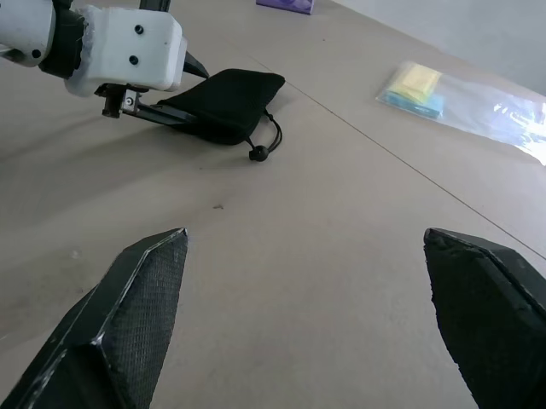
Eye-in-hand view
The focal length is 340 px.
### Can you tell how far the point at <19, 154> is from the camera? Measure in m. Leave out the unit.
0.302

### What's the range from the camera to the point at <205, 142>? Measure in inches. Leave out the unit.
13.7

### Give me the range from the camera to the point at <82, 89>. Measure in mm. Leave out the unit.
254

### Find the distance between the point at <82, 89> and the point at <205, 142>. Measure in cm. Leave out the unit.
12.4

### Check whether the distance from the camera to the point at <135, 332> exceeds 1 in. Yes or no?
yes

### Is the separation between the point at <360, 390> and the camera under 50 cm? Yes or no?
yes

